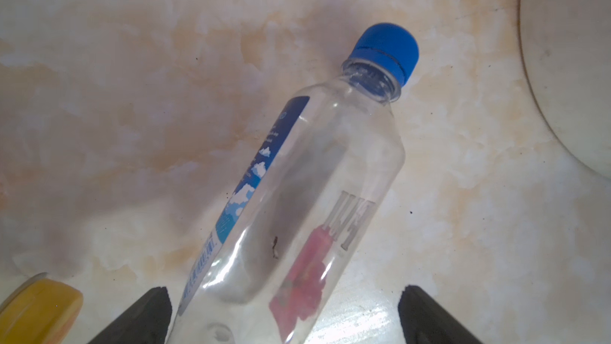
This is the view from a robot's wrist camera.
1. After rotating the image 180 degrees, would the blue cap near 387,49 be shown lower than the yellow cap near 30,329?
(A) no (B) yes
B
2. If a detector's box slid from the yellow cap near 30,329 onto the blue cap near 387,49 by mistake, did it slide left or right?
(A) left (B) right
B
3. With x increasing rightward, is the step dx from the yellow cap near 30,329 to the image centre positive?
(A) no (B) yes
B
